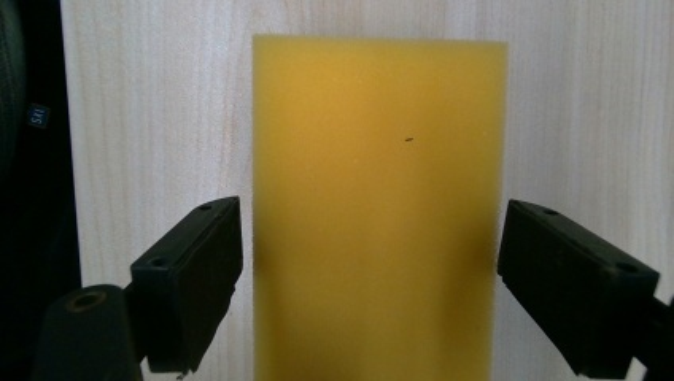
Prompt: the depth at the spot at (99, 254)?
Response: about 13.0 cm

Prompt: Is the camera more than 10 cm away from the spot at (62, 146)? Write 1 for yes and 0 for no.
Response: 1

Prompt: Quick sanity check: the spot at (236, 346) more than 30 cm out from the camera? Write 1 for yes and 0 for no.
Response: 0

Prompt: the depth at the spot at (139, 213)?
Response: about 12.9 cm

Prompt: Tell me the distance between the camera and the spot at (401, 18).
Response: about 12.6 cm

